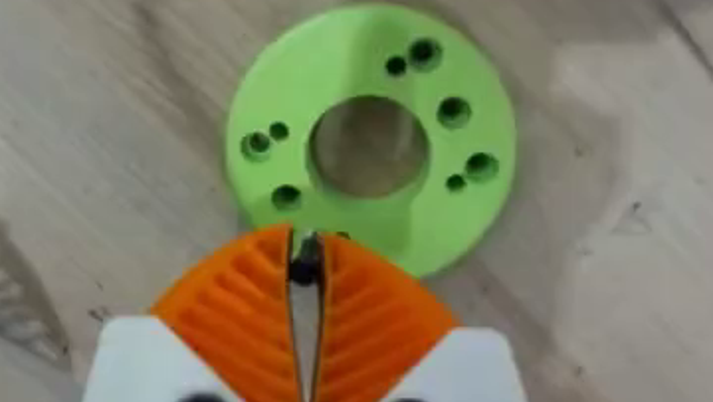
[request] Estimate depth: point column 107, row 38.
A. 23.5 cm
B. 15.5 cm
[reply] A
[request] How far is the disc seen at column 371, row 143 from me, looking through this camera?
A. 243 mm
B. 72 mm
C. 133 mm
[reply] A
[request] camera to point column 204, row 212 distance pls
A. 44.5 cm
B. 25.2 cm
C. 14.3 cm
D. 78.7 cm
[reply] B
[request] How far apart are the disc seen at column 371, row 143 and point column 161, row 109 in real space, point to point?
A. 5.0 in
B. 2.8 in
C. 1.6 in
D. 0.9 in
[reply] B
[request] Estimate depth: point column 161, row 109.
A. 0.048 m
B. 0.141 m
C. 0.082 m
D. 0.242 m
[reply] D
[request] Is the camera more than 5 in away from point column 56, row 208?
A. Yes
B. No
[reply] A
